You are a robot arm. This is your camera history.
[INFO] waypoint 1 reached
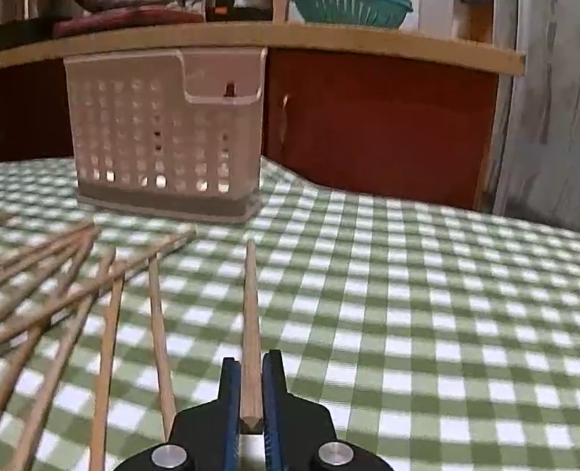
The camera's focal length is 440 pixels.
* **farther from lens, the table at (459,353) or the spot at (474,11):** the spot at (474,11)
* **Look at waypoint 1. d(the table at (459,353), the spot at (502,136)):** 1.319 m
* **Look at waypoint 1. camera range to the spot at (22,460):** 0.133 m
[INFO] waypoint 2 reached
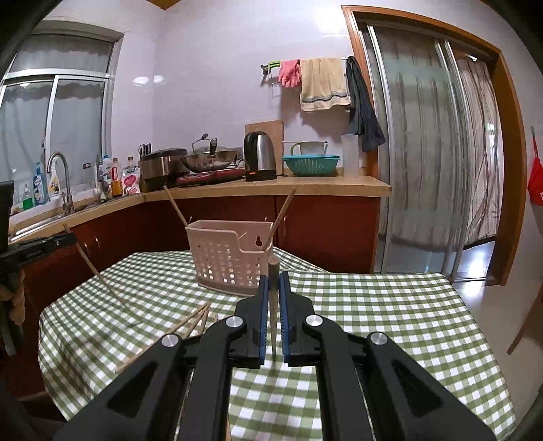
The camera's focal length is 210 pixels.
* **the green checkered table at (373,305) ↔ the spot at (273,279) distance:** 0.334 m
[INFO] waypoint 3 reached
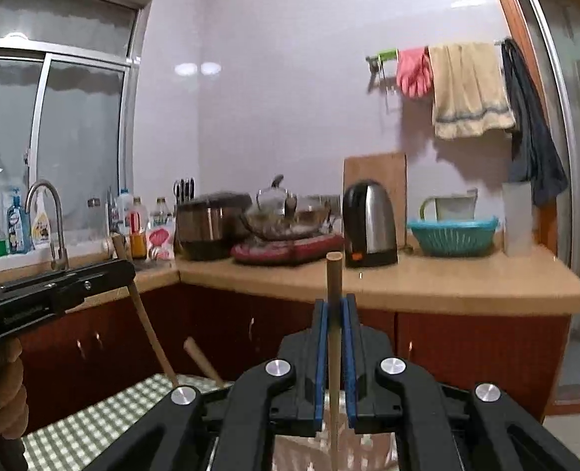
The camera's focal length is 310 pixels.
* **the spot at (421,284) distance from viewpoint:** 0.596 m
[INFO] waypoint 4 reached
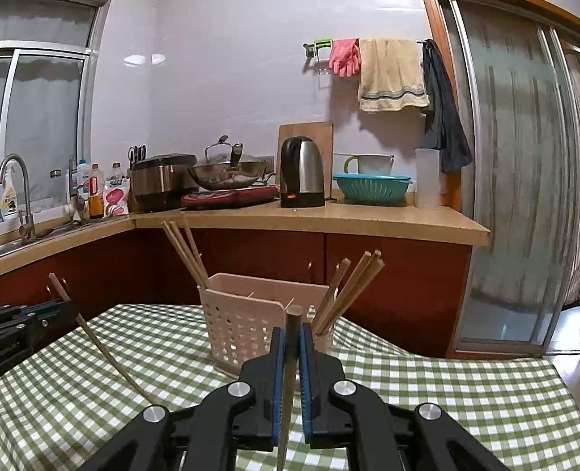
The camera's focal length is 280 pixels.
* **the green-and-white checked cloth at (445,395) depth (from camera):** 0.298 m
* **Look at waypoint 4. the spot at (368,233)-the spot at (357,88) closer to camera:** the spot at (368,233)
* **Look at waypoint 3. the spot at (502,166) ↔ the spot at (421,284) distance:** 0.641 m
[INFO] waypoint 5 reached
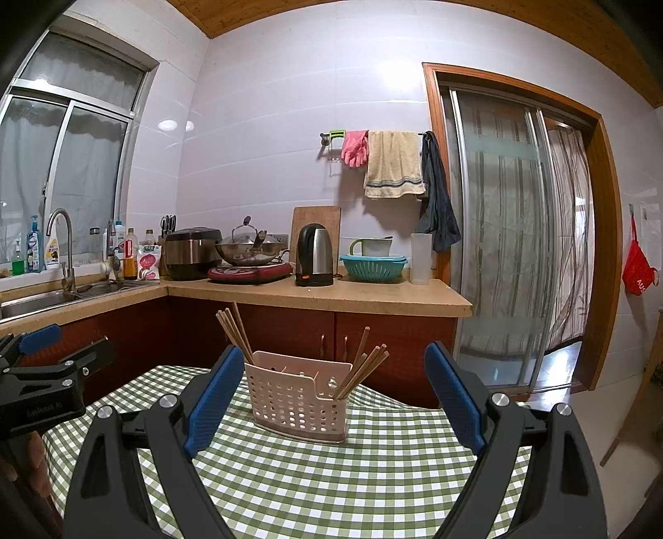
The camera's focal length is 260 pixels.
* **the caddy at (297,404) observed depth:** 0.393 m
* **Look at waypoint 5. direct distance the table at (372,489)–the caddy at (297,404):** 0.194 m
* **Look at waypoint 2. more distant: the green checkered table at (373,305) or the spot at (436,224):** the spot at (436,224)
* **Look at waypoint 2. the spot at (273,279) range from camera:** 0.115 m
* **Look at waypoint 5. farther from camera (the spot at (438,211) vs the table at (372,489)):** the spot at (438,211)
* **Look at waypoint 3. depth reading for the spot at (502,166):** 0.866 m
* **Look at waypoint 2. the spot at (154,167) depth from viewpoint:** 1.029 m
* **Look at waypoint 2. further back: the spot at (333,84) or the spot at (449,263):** the spot at (449,263)
